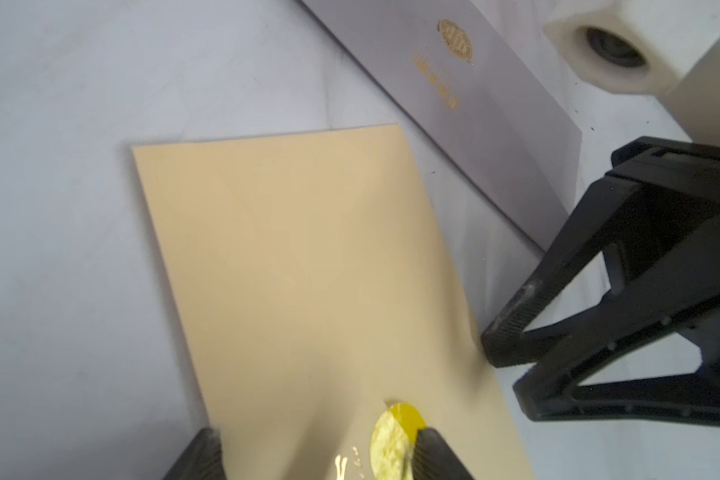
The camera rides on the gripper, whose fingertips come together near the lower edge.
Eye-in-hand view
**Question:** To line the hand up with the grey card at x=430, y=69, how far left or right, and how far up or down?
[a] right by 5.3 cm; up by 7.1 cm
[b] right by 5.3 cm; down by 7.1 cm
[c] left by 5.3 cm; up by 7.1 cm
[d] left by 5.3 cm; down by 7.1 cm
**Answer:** a

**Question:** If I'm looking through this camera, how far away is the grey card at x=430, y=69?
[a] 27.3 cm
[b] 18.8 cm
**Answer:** b

